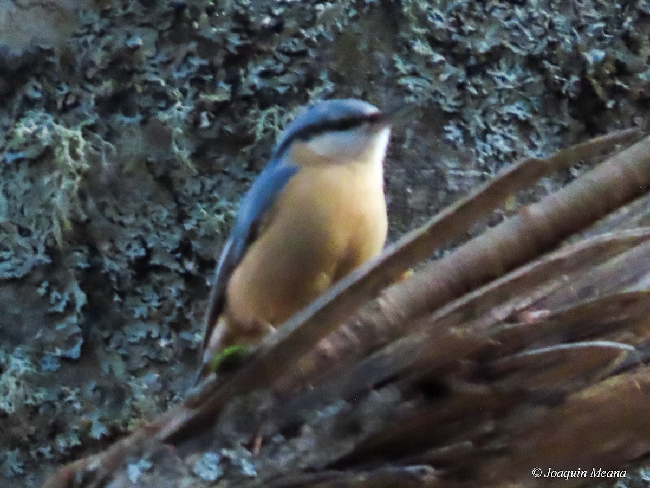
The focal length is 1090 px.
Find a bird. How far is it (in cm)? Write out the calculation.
Location: (301, 223)
Endpoints: (197, 379), (373, 106)
Span in the image = sqrt((373 - 197)^2 + (379 - 106)^2) = 325 px
Actual span: about 11.2 cm
Distance = focal length * actual span / span in the image = 1090 * 11.2 / 325 = 37.6 cm
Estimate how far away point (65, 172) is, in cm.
45.4
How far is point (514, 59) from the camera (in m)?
0.471
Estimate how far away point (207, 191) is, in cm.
45.6
